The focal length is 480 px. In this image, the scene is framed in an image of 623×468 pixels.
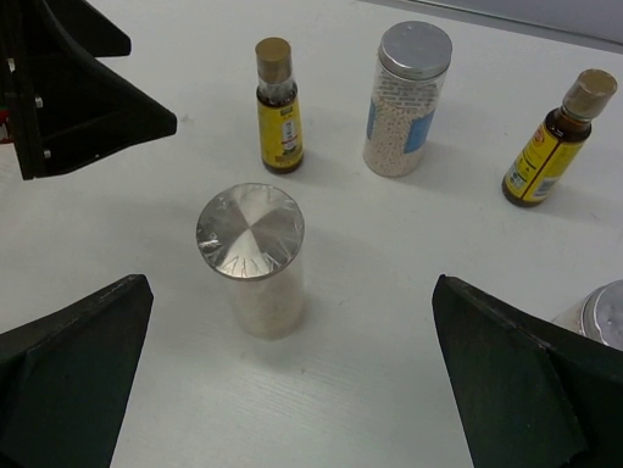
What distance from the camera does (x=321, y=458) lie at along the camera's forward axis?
0.377m

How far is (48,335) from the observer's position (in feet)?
0.301

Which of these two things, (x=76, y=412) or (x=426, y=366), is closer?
(x=76, y=412)

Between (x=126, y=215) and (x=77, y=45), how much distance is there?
0.292 meters

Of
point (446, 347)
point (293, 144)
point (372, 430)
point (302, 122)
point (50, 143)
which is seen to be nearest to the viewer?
point (446, 347)

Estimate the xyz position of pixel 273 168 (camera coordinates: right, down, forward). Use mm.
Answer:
(-39, -67, 488)

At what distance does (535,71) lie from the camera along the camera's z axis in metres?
0.563

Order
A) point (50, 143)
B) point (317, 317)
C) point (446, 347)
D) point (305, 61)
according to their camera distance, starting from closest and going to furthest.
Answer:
point (446, 347) < point (50, 143) < point (317, 317) < point (305, 61)

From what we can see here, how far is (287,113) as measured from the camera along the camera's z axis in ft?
1.375

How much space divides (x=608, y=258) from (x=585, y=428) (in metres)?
0.447

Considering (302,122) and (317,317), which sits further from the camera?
(302,122)

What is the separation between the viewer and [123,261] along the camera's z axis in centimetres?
45.3

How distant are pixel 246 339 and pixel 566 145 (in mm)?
311

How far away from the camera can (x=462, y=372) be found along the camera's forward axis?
0.409 feet

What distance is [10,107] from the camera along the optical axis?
0.196m

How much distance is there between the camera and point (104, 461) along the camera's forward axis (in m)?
0.115

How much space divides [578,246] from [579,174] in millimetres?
84

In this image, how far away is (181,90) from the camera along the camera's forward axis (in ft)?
1.811

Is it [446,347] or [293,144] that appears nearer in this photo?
[446,347]

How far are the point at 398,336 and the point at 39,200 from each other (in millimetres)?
384

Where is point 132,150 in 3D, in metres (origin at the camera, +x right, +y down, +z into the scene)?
(-0.196, -0.091, 0.512)

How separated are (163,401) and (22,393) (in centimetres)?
34.3

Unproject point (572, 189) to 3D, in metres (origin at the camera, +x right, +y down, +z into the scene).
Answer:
(0.261, -0.045, 0.488)
